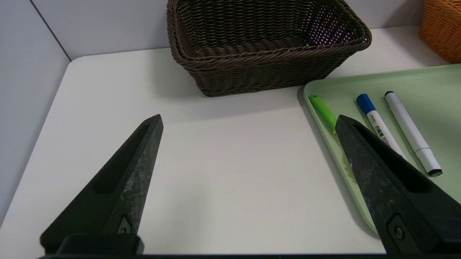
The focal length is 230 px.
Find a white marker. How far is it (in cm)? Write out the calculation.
Position in the image: (418, 144)
Edge pixels: (386, 92), (437, 175)
Span in pixels = sqrt((437 - 386)^2 + (175 - 92)^2) = 97 px
Physical span: about 14.5 cm
Depth = focal length * physical span / span in pixels = 230 * 14.5 / 97 = 34.4 cm
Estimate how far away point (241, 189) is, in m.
0.305
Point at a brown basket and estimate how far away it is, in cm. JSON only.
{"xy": [252, 45], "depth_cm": 47.7}
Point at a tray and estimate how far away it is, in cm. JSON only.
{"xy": [426, 87], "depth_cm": 40.2}
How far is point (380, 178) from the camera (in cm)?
8.4
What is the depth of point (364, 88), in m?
0.406
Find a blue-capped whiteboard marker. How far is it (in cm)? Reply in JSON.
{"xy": [367, 107], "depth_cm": 36.5}
